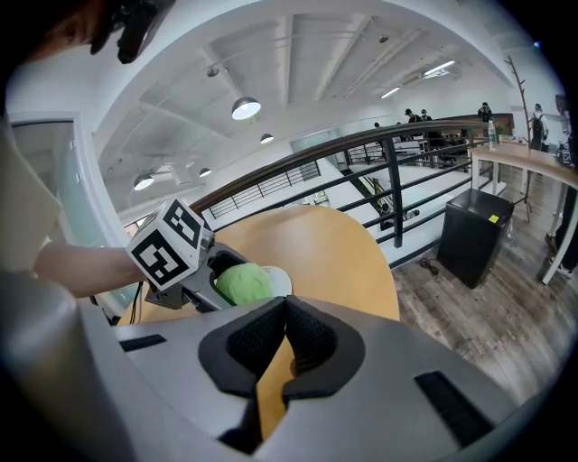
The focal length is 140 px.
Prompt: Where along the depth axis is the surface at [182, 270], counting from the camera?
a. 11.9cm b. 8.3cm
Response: a

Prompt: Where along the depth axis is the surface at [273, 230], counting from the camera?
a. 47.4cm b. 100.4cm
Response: a

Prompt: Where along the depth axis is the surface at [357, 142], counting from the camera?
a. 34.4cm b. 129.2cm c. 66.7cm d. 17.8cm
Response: c

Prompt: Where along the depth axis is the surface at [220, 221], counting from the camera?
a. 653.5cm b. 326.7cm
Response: a

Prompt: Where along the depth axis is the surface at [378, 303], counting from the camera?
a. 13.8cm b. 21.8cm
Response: a

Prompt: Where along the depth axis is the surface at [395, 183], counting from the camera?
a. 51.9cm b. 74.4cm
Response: b

